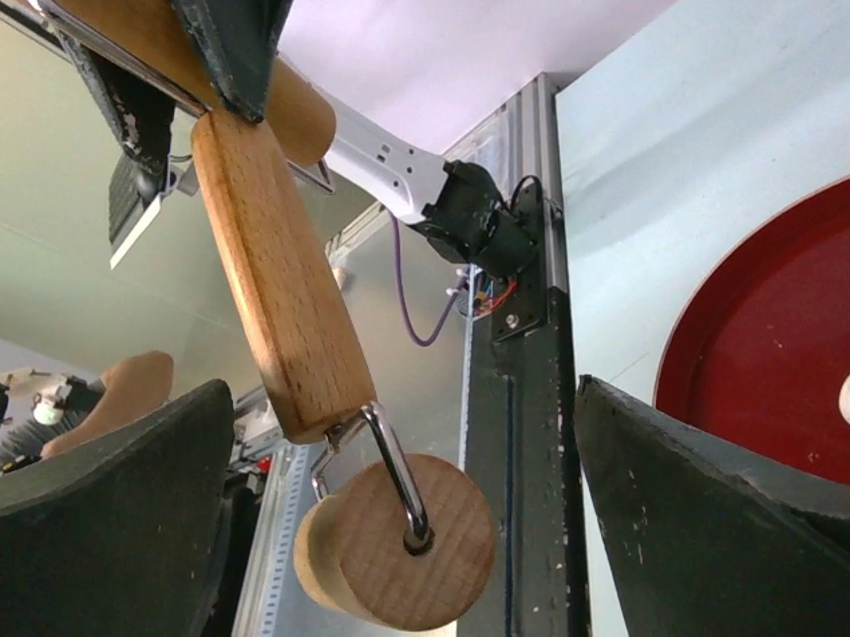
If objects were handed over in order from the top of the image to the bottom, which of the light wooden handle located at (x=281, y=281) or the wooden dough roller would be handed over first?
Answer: the light wooden handle
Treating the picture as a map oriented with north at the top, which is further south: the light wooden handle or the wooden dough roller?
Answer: the wooden dough roller
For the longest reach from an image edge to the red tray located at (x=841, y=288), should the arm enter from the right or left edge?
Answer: left
